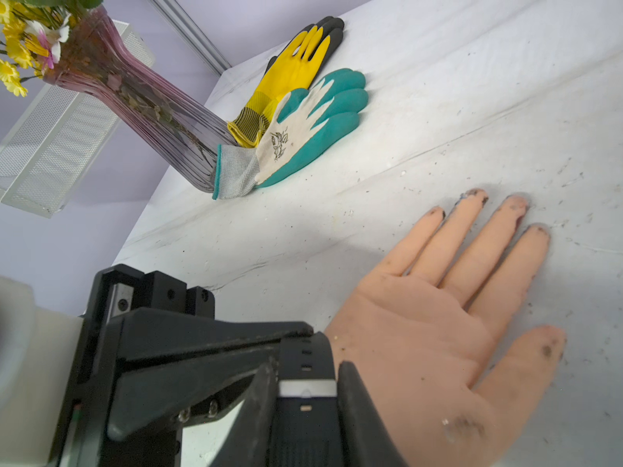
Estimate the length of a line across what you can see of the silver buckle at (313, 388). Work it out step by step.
True span ≈ 1.8 cm
Edges: (278, 389), (336, 388)
Apparent span = sqrt((336 - 278)^2 + (389 - 388)^2) = 58 px
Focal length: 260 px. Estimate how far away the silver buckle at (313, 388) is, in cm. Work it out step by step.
Distance from the camera = focal length * true span / apparent span = 260 * 1.8 / 58 = 8.1 cm
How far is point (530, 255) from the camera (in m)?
0.148
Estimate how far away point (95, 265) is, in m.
0.586
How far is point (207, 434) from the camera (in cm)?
23.0
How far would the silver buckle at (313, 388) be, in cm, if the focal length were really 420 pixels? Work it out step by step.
Distance from the camera = focal length * true span / apparent span = 420 * 1.8 / 58 = 13.0 cm
